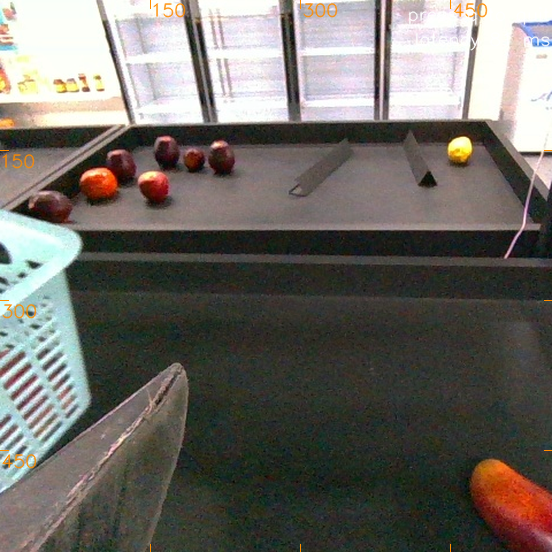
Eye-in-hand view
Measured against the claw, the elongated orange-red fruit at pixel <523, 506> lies right.
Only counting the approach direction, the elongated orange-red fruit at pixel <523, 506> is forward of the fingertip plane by 19 centimeters.
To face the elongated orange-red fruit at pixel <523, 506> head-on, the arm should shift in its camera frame down.
